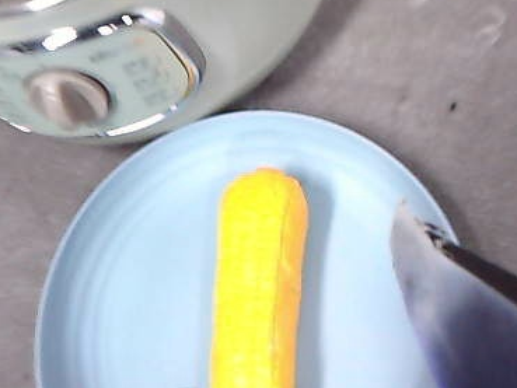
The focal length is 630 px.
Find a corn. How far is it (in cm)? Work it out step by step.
Location: (261, 238)
Edges: (213, 305), (297, 311)
Size in pixels = √((297 - 213)² + (311 - 305)²) = 84 px
Real size ≈ 3.6 cm
Distance = focal length × real size / size in pixels = 630 × 3.6 / 84 = 27.0 cm
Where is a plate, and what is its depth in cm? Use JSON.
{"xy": [125, 308], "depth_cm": 32.4}
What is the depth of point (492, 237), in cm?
28.2
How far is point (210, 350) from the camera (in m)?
0.297
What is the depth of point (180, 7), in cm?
28.2
